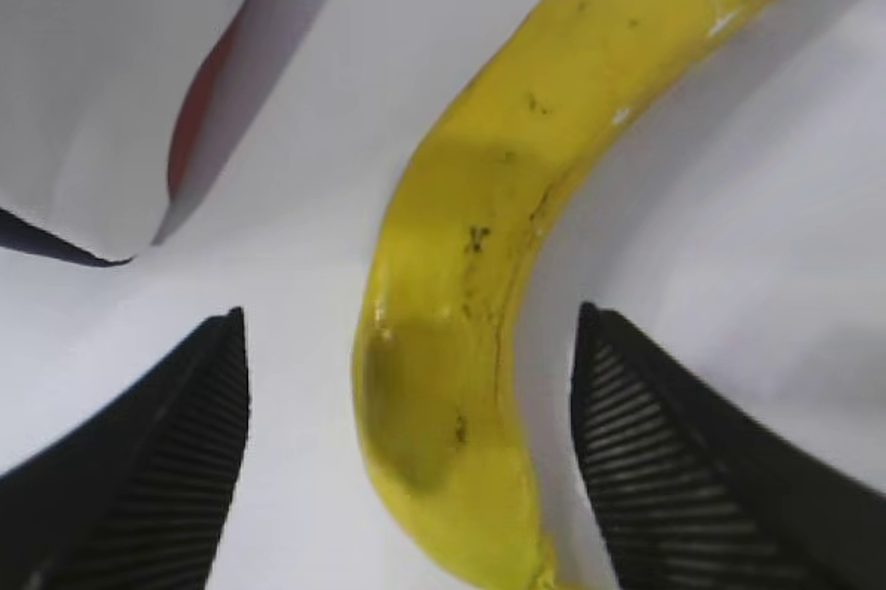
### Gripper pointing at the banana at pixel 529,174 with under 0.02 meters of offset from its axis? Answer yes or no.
No

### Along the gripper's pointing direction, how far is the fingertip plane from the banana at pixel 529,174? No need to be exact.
0.03 meters

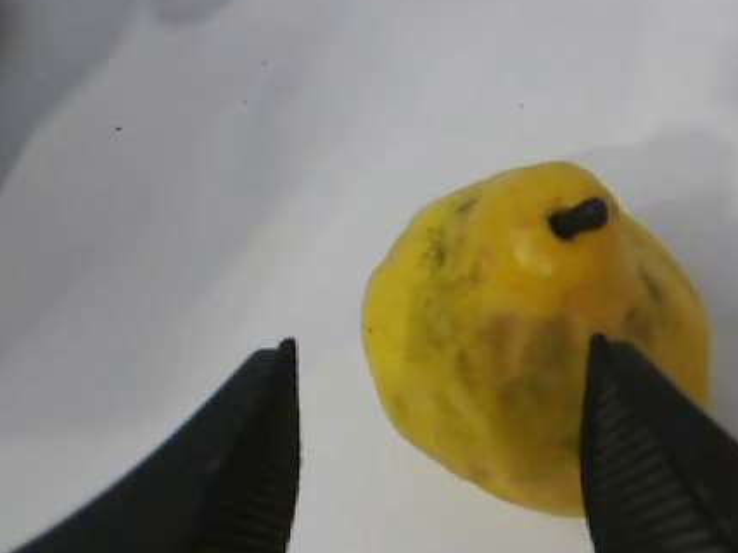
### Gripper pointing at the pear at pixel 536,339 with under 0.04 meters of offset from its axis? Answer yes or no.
Yes

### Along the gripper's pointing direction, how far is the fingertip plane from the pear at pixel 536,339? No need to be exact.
0.02 meters

